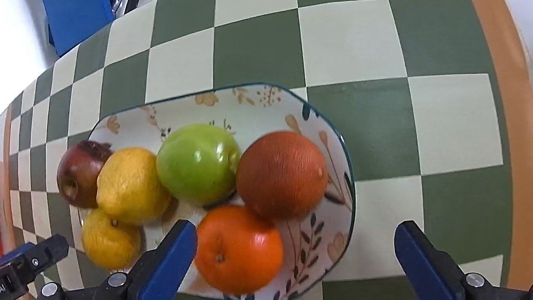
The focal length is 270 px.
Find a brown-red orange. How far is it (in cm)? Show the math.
Position in the image: (282, 176)
Edge pixels: (249, 210), (315, 144)
Apparent size = √((315 - 249)² + (210 - 144)²) = 93 px
Real size ≈ 5.4 cm
Distance = focal length · real size / apparent size = 270 · 5.4 / 93 = 15.7 cm
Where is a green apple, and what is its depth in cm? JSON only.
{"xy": [199, 165], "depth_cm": 15.7}
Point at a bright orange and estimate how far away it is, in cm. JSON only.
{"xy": [240, 248], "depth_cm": 14.8}
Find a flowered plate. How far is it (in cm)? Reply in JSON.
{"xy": [279, 99], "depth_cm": 18.2}
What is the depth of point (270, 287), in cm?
17.4
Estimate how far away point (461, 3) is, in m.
0.182
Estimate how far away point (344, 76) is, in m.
0.199
